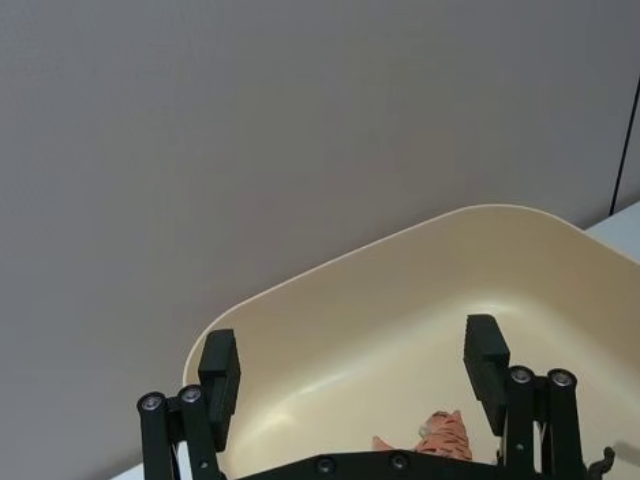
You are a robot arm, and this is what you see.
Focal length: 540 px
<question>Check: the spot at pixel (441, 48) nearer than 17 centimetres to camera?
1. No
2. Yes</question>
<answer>1.</answer>
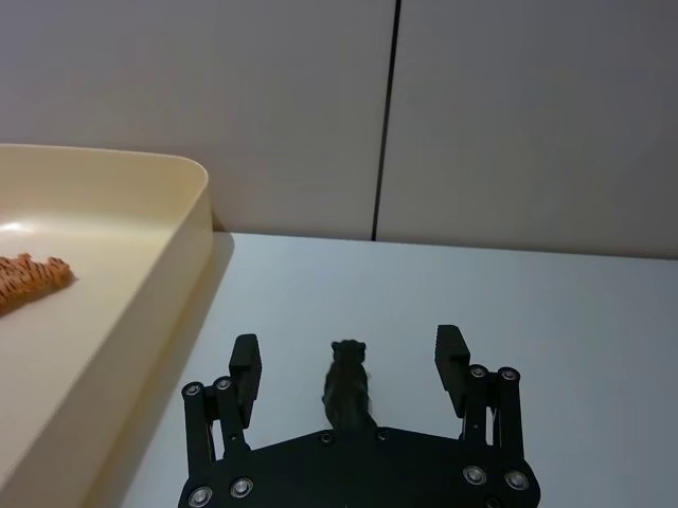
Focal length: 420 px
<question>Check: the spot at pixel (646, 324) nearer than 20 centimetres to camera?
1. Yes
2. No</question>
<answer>2.</answer>
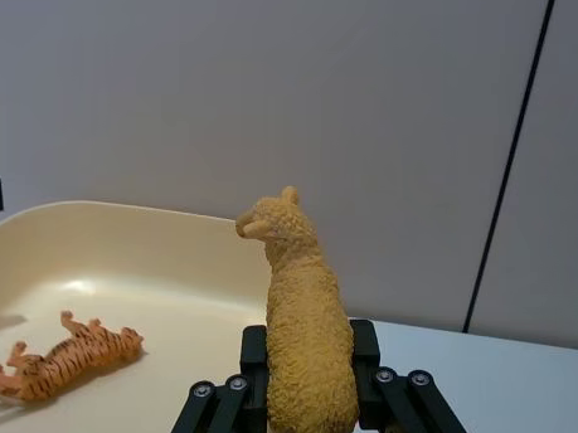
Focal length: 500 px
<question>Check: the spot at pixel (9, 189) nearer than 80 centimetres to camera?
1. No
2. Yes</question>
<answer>2.</answer>
